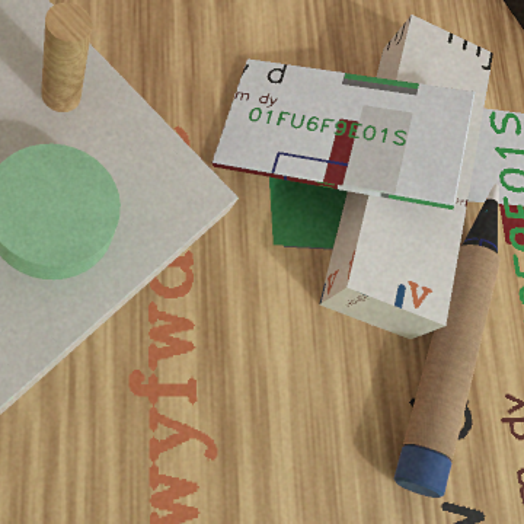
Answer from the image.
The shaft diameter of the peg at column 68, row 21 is 1.4 cm.
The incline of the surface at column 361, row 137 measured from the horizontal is 24 deg.
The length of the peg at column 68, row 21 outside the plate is 4.2 cm.
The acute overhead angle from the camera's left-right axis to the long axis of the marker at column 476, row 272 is 69 deg.
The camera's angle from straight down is 26 deg.
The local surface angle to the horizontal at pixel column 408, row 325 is 90 deg.
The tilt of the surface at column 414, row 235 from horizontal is 0 deg.
